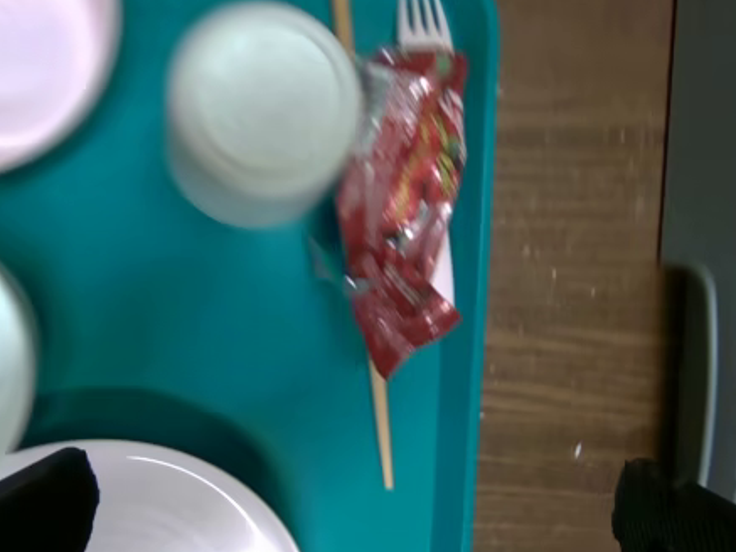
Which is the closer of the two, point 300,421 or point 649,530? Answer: Point 649,530
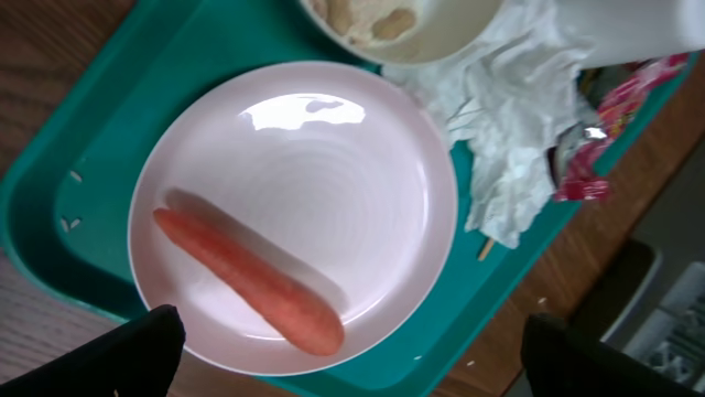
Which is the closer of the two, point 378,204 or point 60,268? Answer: Point 60,268
